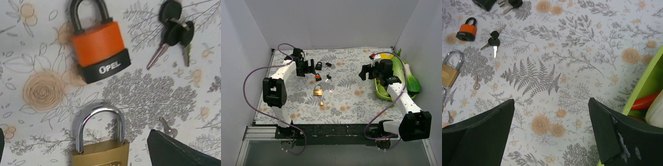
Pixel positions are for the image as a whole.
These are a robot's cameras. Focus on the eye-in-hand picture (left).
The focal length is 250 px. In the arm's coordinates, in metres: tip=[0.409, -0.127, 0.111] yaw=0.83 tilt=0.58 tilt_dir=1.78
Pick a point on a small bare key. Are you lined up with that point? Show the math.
Small bare key: at (167, 127)
Where the gripper would land: (40, 86)
Gap right in the image ≈ 0.155 m
Gap up in the image ≈ -0.071 m
Image right, in the arm's axes = (cos(yaw), sin(yaw)) = (cos(0.83), sin(0.83)) = (0.675, 0.738)
Image up, in the arm's axes = (-sin(yaw), cos(yaw)) = (-0.738, 0.675)
Move = gap right × image right + gap up × image up = 0.155 × (0.675, 0.738) + (-0.071) × (-0.738, 0.675) = (0.157, 0.066) m
Goal = tip + move = (0.409, -0.127) + (0.157, 0.066) = (0.566, -0.061) m
Distance to move = √(0.157² + 0.066²) = 0.170 m
Lined up (within 0.02 m)? 0.170 ≥ 0.02, so no
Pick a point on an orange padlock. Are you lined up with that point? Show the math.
Orange padlock: at (99, 46)
Where the gripper would land: (40, 86)
Gap right in the image ≈ 0.046 m
Gap up in the image ≈ 0.039 m
Image right, in the arm's axes = (cos(yaw), sin(yaw)) = (cos(0.83), sin(0.83)) = (0.675, 0.738)
Image up, in the arm's axes = (-sin(yaw), cos(yaw)) = (-0.738, 0.675)
Move = gap right × image right + gap up × image up = 0.046 × (0.675, 0.738) + 0.039 × (-0.738, 0.675) = (0.002, 0.060) m
Goal = tip + move = (0.409, -0.127) + (0.002, 0.060) = (0.411, -0.067) m
Distance to move = √(0.002² + 0.060²) = 0.060 m
Lined up (within 0.02 m)? 0.060 ≥ 0.02, so no
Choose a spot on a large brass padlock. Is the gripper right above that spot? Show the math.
Large brass padlock: at (100, 156)
Where the gripper would land: (40, 86)
Gap right in the image ≈ 0.057 m
Gap up in the image ≈ -0.080 m
Image right, in the arm's axes = (cos(yaw), sin(yaw)) = (cos(0.83), sin(0.83)) = (0.675, 0.738)
Image up, in the arm's axes = (-sin(yaw), cos(yaw)) = (-0.738, 0.675)
Move = gap right × image right + gap up × image up = 0.057 × (0.675, 0.738) + (-0.080) × (-0.738, 0.675) = (0.098, -0.012) m
Goal = tip + move = (0.409, -0.127) + (0.098, -0.012) = (0.507, -0.139) m
Distance to move = √(0.098² + (-0.012)²) = 0.099 m
Lined up (within 0.02 m)? 0.099 ≥ 0.02, so no
